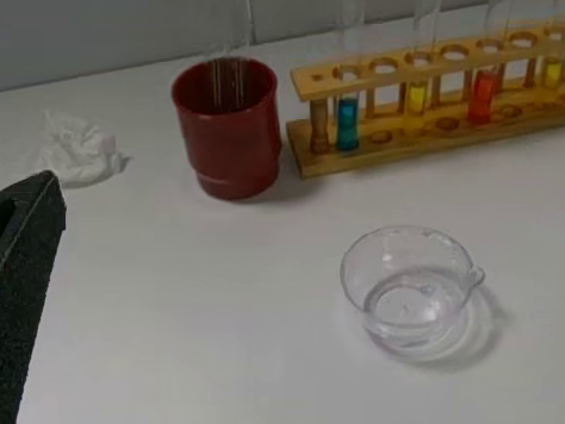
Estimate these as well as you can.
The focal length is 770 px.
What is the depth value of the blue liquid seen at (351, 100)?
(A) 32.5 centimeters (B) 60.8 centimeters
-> (B)
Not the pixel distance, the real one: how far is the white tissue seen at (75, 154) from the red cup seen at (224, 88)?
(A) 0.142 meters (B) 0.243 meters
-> (A)
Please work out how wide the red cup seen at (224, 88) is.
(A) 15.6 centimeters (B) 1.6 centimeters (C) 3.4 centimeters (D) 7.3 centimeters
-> (D)
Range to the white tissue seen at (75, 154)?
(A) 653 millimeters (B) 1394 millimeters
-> (A)
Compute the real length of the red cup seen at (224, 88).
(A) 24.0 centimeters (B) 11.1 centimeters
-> (B)
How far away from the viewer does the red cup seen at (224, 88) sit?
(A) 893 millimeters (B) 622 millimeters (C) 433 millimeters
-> (B)
